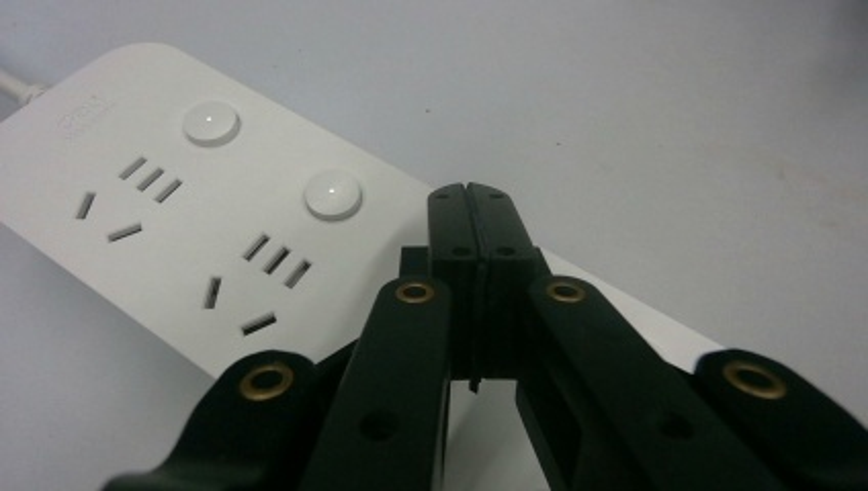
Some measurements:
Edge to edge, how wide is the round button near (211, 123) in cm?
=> 1.5 centimetres.
